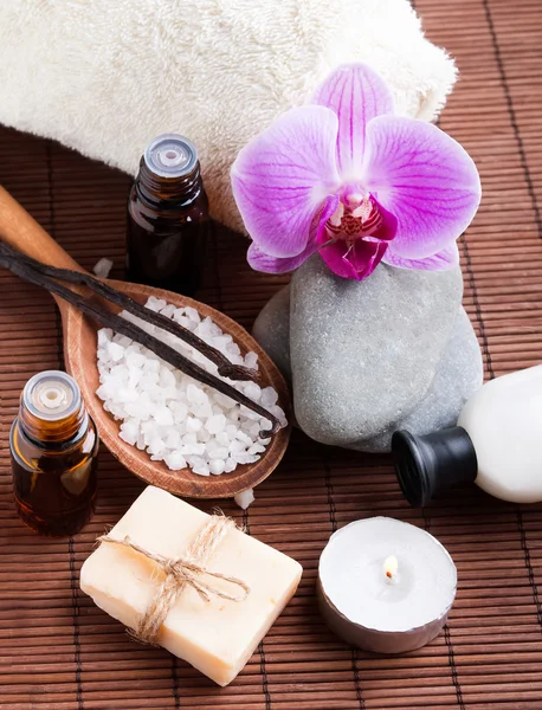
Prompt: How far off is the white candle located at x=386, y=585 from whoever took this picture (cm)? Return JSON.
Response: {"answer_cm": 47.3}

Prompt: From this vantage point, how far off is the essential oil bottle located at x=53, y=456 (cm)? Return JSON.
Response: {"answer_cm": 46.5}

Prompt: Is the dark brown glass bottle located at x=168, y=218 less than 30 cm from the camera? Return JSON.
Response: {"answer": false}

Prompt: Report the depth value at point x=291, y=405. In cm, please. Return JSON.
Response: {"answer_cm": 50.9}

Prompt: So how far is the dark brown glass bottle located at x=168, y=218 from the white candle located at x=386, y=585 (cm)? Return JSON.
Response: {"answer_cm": 12.4}

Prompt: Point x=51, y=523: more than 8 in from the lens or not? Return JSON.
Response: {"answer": true}

